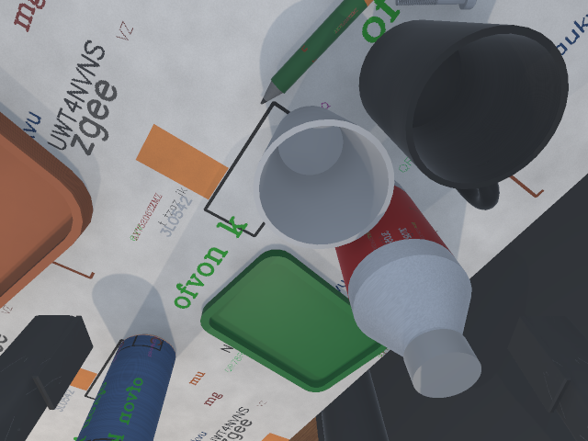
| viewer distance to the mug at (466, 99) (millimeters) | 231 |
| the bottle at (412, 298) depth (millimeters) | 175 |
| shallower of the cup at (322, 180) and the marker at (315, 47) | marker |
